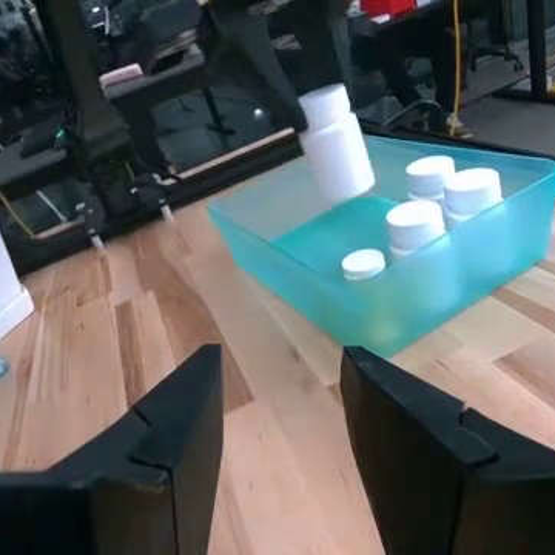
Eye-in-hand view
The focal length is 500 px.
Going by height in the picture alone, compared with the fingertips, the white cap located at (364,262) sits higher.
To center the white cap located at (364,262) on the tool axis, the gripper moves 0.067 m to the right and 0.047 m down.
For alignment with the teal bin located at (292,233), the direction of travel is right.
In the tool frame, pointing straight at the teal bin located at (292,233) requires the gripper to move down.
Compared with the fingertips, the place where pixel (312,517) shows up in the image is lower.
